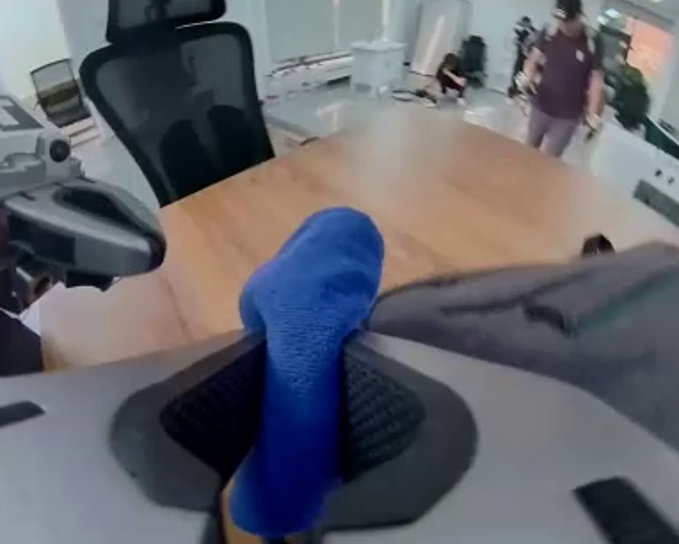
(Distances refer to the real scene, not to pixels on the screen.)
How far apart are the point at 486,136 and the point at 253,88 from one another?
2.386 ft

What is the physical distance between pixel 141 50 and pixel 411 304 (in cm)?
79.7

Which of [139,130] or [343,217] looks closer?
[343,217]

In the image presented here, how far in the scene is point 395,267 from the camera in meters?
0.353

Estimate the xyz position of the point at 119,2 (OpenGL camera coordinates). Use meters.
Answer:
(-0.483, 0.577, -0.273)

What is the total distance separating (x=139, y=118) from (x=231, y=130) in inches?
11.43

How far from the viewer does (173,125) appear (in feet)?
1.831

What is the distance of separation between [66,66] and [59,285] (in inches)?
132.70

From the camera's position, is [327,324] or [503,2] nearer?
[327,324]

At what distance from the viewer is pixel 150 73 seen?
0.446m

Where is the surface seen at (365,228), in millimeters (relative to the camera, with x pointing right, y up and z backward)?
(12, 20, -125)

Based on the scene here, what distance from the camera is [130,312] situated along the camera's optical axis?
0.269m

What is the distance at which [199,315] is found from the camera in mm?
284

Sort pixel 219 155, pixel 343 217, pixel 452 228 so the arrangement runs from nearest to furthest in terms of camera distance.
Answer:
pixel 343 217 < pixel 452 228 < pixel 219 155

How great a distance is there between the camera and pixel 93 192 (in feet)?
0.474

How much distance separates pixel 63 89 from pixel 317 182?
10.949 ft

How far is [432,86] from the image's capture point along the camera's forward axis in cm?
400.8

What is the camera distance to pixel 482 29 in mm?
3847

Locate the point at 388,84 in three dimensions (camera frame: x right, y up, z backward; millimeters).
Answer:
(963, 3135, -3891)

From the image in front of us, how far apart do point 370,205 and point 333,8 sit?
508.4 centimetres

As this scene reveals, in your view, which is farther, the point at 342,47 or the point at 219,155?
the point at 342,47

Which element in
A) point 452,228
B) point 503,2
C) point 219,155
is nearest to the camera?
point 452,228

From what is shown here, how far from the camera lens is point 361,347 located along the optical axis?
0.098 meters
